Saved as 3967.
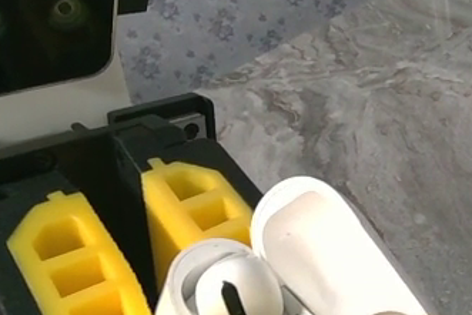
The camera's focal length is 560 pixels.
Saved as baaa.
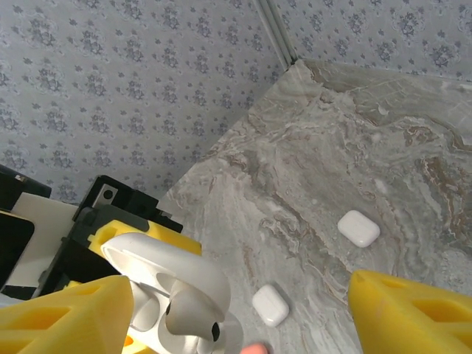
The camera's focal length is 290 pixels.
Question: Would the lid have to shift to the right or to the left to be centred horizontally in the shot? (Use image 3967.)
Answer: left

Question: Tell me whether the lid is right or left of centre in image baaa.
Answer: left

